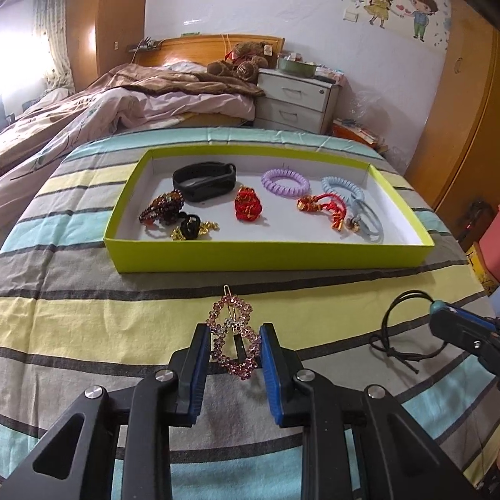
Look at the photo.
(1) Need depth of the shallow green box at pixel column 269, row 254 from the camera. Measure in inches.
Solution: 6 in.
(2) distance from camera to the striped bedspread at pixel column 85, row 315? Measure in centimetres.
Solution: 13 cm.
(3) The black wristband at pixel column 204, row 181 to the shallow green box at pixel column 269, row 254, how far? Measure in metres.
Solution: 0.10 m.
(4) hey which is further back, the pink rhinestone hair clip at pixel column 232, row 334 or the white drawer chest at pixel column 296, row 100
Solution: The white drawer chest.
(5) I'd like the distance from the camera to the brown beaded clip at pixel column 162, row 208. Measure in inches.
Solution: 7 in.
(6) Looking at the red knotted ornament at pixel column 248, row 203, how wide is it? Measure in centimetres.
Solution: 2 cm.
